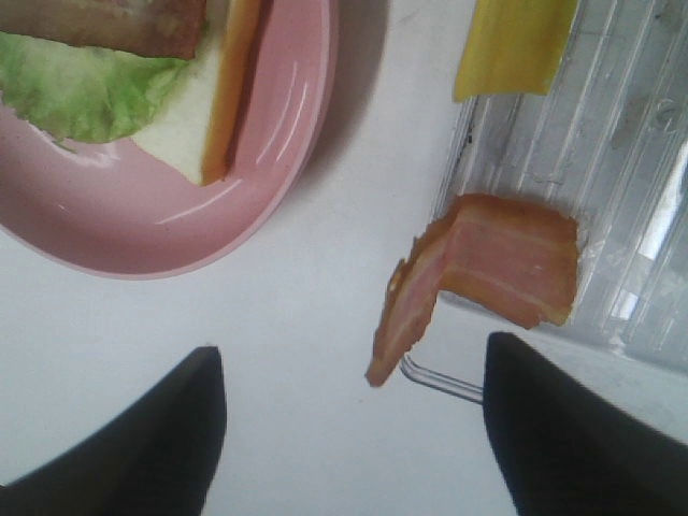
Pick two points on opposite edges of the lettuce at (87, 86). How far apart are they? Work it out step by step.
Actual size ≈ 3.7 cm
Edges: (79, 140), (93, 47)
Size in the image = √((93 - 79)² + (140 - 47)²) = 94 px
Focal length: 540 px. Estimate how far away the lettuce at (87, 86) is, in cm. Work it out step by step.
Depth = focal length · actual size / size in the image = 540 · 3.7 / 94 = 21.3 cm
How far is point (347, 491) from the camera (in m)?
0.280
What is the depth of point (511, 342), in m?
0.112
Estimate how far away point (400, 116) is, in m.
0.214
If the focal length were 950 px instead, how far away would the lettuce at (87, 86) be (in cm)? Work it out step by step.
Depth = focal length · actual size / size in the image = 950 · 3.7 / 94 = 37.4 cm
